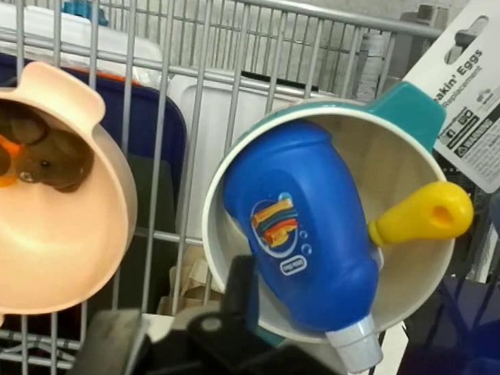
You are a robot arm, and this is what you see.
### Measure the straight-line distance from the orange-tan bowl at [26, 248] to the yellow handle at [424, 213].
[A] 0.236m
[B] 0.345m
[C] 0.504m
[A] 0.236m

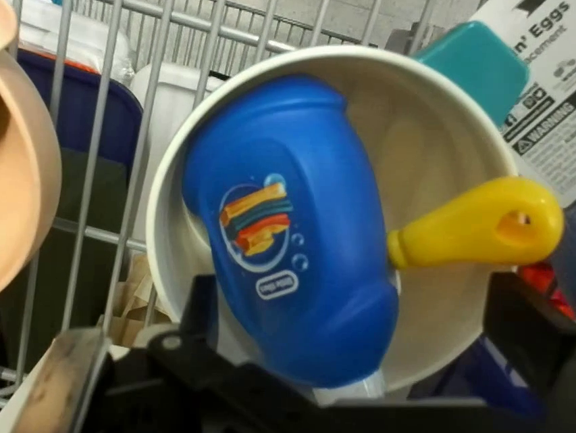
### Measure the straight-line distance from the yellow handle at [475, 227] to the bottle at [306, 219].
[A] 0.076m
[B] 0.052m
[B] 0.052m

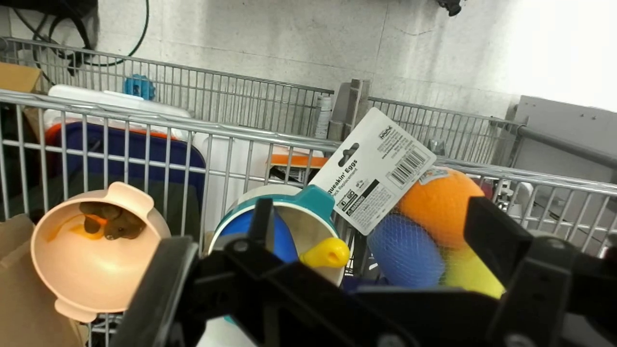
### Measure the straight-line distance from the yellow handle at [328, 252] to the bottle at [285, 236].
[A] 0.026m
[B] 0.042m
[B] 0.042m

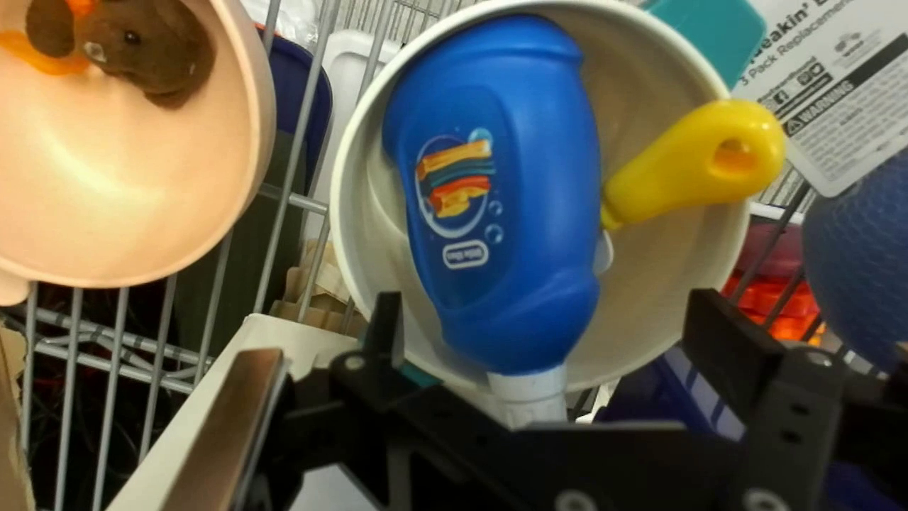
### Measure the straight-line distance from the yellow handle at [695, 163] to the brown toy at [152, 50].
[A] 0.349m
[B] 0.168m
[B] 0.168m

